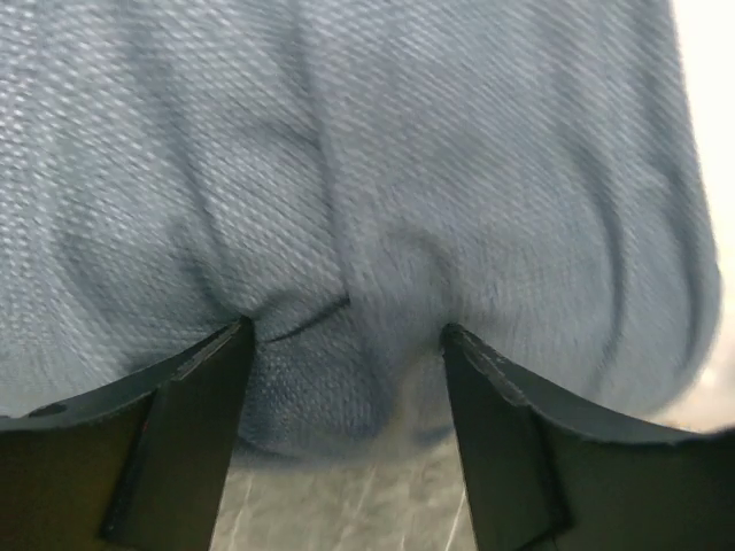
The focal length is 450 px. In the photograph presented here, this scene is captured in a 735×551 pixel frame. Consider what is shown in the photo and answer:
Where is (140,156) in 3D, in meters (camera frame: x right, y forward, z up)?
(-0.063, 0.126, 0.034)

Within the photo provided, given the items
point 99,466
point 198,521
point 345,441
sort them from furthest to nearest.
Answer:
1. point 345,441
2. point 198,521
3. point 99,466

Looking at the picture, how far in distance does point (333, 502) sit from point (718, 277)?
0.26 metres

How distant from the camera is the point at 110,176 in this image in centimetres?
12.5

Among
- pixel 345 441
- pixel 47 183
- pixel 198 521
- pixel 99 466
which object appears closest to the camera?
pixel 99 466

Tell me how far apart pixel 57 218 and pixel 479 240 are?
0.12 m

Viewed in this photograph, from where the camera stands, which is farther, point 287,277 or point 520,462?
point 287,277

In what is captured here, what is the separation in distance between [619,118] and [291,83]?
4.29 inches

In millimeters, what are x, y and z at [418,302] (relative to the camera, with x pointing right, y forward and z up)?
(17, 145, -8)

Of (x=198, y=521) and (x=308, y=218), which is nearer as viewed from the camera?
(x=198, y=521)

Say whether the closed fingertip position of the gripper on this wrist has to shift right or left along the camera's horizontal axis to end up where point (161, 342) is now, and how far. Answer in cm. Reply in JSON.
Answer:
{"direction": "left", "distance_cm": 5.7}

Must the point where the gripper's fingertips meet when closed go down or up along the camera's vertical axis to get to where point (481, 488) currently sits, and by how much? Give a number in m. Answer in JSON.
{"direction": "down", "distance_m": 0.030}

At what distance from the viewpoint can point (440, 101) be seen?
136 millimetres

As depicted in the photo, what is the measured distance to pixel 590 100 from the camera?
0.15 meters

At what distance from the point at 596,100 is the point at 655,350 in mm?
100

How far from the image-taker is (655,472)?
0.150ft

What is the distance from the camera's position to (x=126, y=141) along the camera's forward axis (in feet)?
0.41

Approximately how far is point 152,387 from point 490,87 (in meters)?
0.13

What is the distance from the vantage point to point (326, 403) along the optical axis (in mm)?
153

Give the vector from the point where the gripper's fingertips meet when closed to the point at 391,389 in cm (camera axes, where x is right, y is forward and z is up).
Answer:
(1.4, 0.2, -2.0)

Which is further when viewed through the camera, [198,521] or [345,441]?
[345,441]

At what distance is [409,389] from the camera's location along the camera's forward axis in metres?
0.15

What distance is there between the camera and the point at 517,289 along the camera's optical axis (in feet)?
0.50

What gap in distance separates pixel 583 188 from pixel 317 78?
96mm

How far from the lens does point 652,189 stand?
0.514 feet

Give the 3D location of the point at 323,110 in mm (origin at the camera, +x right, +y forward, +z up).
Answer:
(-12, 128, 48)

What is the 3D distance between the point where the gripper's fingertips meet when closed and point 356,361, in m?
0.01
